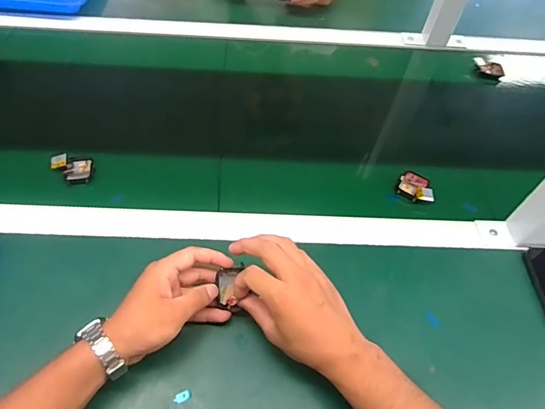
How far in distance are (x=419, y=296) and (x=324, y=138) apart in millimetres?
864

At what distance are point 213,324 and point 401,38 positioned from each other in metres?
0.64

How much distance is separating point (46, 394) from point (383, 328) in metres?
0.33

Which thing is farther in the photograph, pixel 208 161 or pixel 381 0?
pixel 381 0

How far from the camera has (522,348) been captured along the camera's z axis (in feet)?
1.54

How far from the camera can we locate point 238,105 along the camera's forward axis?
127.1 cm

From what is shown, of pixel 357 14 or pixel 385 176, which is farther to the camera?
pixel 357 14

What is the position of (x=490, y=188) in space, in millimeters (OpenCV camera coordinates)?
(289, -21, 589)

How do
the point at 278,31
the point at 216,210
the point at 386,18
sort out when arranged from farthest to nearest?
the point at 386,18
the point at 278,31
the point at 216,210

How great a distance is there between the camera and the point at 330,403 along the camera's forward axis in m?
0.42

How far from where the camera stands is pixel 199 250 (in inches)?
16.81

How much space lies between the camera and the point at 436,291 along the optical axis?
1.661ft

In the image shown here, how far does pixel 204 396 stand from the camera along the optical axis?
412 millimetres

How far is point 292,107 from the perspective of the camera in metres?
1.26

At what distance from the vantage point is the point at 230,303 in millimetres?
438

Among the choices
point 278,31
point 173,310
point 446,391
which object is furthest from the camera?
point 278,31

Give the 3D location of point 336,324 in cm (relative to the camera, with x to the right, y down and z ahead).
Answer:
(5.7, 10.8, 38.8)

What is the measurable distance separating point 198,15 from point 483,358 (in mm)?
781

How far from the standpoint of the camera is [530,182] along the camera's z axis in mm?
566

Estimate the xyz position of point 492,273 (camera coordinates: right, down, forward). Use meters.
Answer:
(0.258, 0.082, 0.521)

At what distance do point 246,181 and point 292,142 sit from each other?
76.0 cm

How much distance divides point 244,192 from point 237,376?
0.784 feet

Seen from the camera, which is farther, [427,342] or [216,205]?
[216,205]
